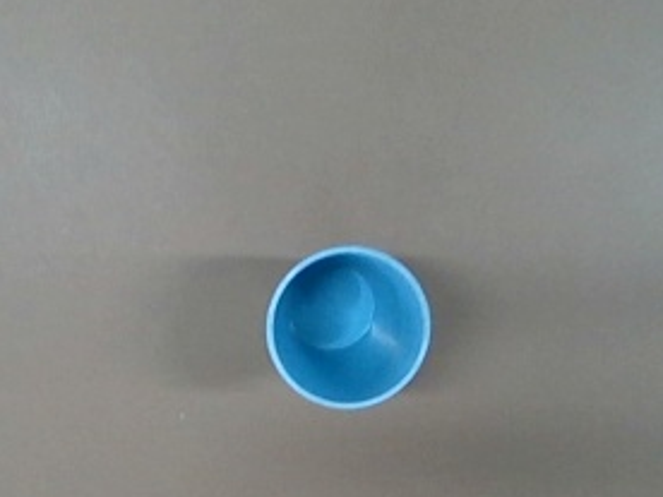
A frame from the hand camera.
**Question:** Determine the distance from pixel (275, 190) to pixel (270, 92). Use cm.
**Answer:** about 5.8 centimetres

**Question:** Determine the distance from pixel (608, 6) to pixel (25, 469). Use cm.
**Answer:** about 45.3 centimetres

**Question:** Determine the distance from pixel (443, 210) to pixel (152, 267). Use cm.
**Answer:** about 18.0 centimetres

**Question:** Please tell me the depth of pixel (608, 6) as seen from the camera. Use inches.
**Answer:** about 23.2 inches

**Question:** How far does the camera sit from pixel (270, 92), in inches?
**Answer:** about 22.5 inches

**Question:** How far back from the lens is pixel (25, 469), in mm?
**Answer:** about 564 millimetres

